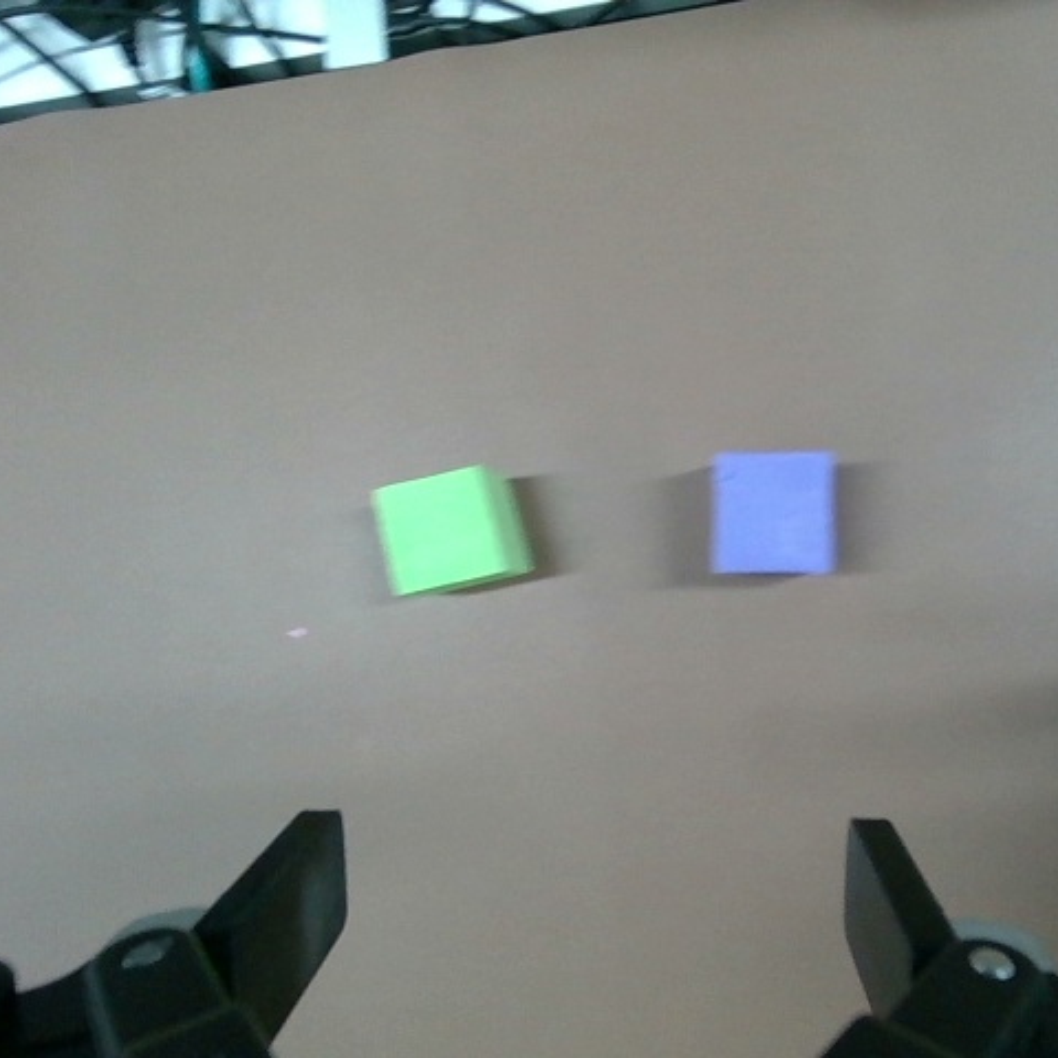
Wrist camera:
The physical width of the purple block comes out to 6.1 centimetres.
